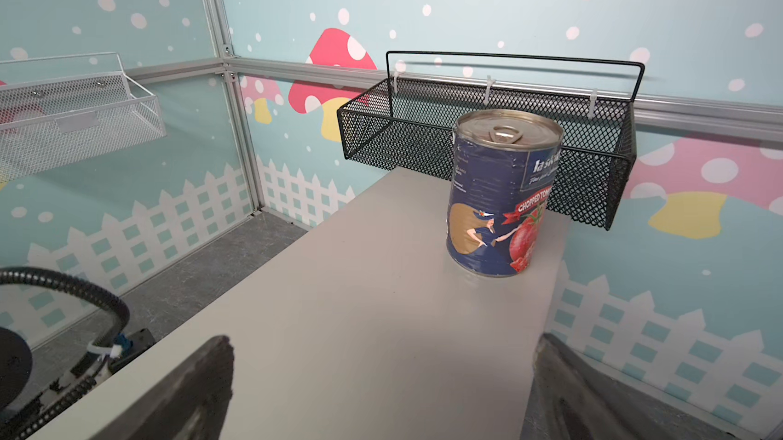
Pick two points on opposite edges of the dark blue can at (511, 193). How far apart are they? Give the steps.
Actual span ≈ 6.9 cm
Edges: (451, 185), (547, 199)
Span in pixels = √((547 − 451)² + (199 − 185)²) = 97 px
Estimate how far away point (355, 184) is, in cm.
76.8
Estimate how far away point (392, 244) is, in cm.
28.3
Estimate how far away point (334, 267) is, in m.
0.260
